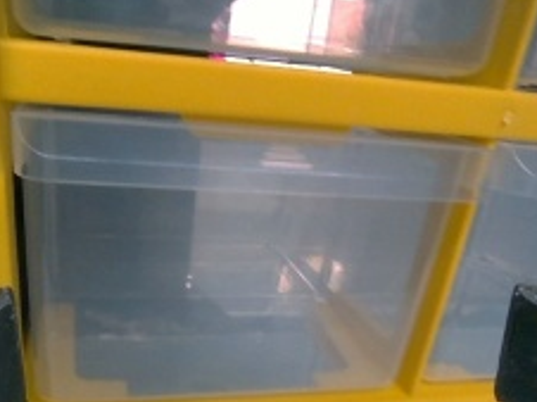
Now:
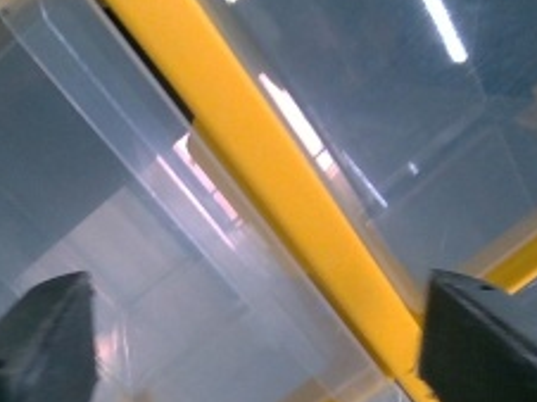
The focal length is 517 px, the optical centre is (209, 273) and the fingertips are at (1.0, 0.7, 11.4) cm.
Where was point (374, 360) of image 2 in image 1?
[465, 142]
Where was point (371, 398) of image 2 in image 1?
[486, 171]
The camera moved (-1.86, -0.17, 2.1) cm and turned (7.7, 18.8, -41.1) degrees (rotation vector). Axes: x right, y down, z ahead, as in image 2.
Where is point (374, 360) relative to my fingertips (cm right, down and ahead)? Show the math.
Match in image 1: (465, 142)
Lens distortion: small
Without the rotation = (465, 142) rotated by (-7.7, -18.8, 41.1) degrees = (286, 341)
Parallax in x = 286 - 374 = -88 px
Pixels from centre = 286 - 209 = 77 px
Depth = (focal length * move right - pixels from centre * move ahead) / parallax = (517 * (-1.86) - 77 * 2.1) / (-88) = (-961.62 - 161.7) / (-88) = -1123.32 / (-88) = 12.8 cm
Right of the camera = (x - centre x) * depth / focal length = (374 - 209) * 12.8 / 517 = 4.1 cm
Down from the camera = (y - centre y) * depth / focal length = (360 - 273) * 12.8 / 517 = 2.2 cm
From the fingertips = (right, down, depth) - fingertips = (4.1, 2.2, 12.8) - (1.0, 0.7, 11.4) = (3.1, 1.5, 1.4) cm
Between the fingers? maybe
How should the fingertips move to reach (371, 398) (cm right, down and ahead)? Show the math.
Match in image 1: (486, 171)
Lens distortion: small
Without the rotation = (486, 171) rotated by (-7.7, -18.8, 41.1) degrees = (283, 373)
Parallax in x = 283 - 371 = -88 px
Pixels from centre = 283 - 209 = 74 px
Depth = (focal length * move right - pixels from centre * move ahead) / parallax = (517 * (-1.86) - 74 * 2.1) / (-88) = (-961.62 - 155.4) / (-88) = -1117.02 / (-88) = 12.7 cm
Right of the camera = (x - centre x) * depth / focal length = (371 - 209) * 12.7 / 517 = 4.0 cm
Down from the camera = (y - centre y) * depth / focal length = (398 - 273) * 12.7 / 517 = 3.1 cm
From the fingertips = (right, down, depth) - fingertips = (4.0, 3.1, 12.7) - (1.0, 0.7, 11.4) = (3.0, 2.4, 1.3) cm
Between the fingers? no
